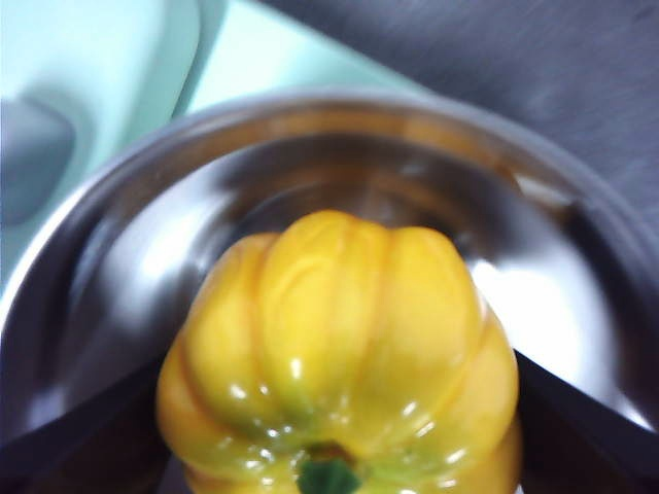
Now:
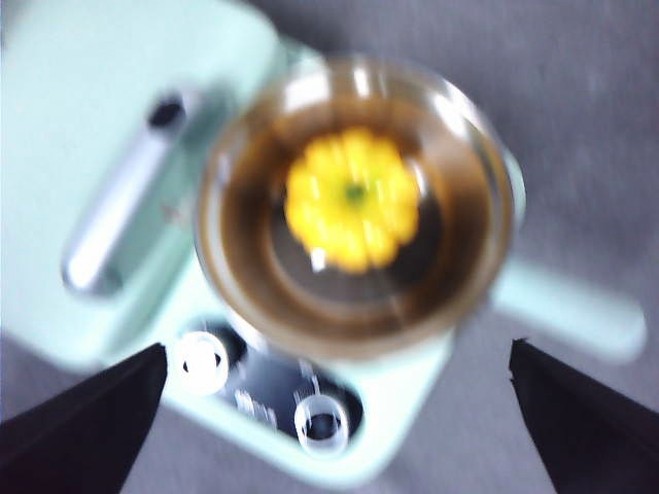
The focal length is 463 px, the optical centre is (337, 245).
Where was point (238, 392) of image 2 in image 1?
out of view
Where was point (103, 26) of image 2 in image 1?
out of view
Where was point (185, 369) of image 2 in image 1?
out of view
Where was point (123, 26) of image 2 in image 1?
out of view
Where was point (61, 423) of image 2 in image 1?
on the gripper
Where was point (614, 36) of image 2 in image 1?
out of view
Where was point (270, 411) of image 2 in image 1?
out of view
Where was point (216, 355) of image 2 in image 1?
out of view
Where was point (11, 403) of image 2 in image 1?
out of view
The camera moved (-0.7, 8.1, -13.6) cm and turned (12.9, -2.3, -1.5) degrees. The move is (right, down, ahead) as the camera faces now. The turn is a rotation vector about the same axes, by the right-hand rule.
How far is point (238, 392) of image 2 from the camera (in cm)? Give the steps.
Same point in image 1: out of view, so can't triangulate
Depth by eye ≈ 30.9 cm
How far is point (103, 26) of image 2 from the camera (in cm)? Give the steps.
Same point in image 1: out of view, so can't triangulate
Depth by eye ≈ 28.4 cm
